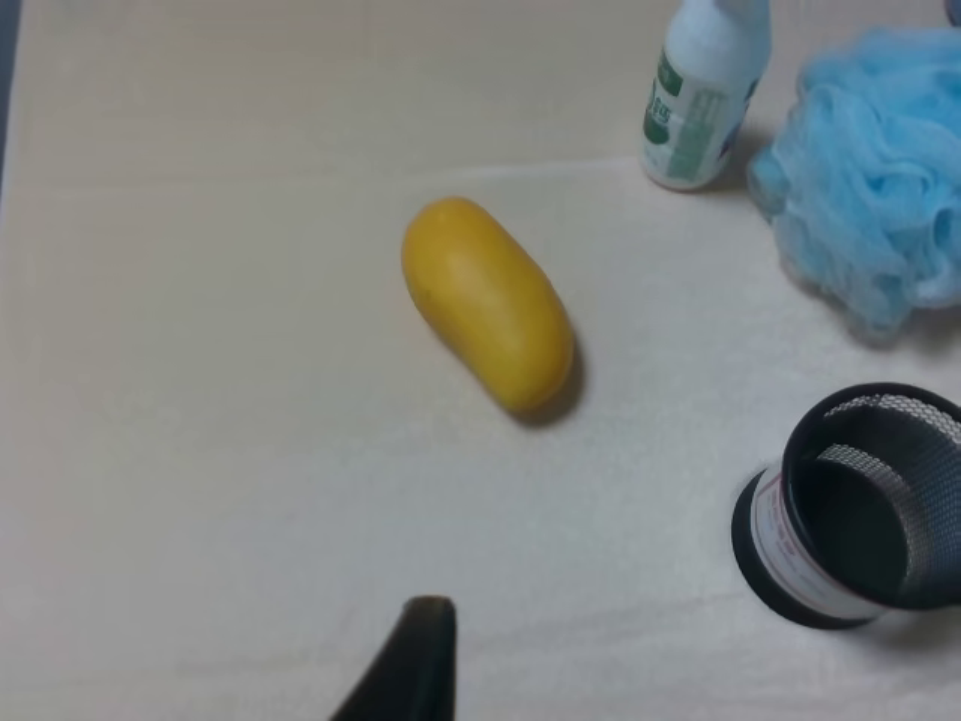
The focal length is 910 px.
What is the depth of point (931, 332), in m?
0.477
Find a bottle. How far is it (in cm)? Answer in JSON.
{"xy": [715, 56], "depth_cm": 41.9}
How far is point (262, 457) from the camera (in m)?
0.449
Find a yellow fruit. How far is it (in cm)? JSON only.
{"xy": [478, 289], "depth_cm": 42.4}
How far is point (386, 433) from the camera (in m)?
0.453
